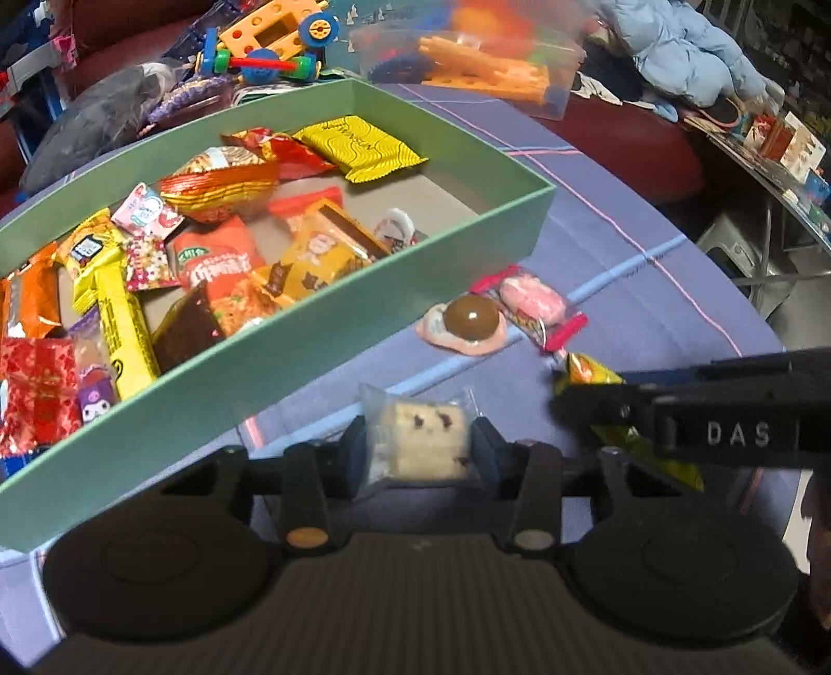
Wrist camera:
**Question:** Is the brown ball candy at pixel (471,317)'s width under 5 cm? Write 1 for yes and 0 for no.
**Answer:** 1

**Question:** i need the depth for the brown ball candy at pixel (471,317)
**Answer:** Approximately 19.8 cm

